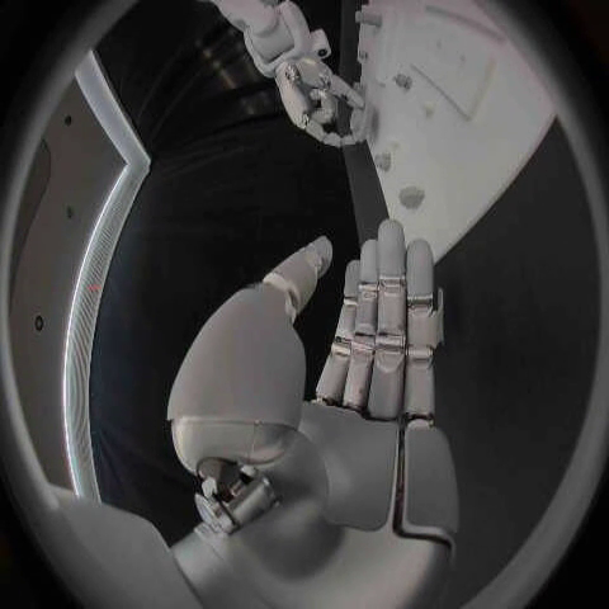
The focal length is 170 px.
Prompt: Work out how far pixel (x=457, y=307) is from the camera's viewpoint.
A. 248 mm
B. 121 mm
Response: B

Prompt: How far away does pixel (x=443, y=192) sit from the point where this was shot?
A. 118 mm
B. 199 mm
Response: A

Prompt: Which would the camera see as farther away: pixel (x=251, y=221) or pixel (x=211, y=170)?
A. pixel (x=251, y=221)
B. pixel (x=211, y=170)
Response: B

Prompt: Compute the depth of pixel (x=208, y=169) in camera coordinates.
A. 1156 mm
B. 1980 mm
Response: A

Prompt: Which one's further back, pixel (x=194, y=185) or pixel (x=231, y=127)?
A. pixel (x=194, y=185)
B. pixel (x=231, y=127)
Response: B

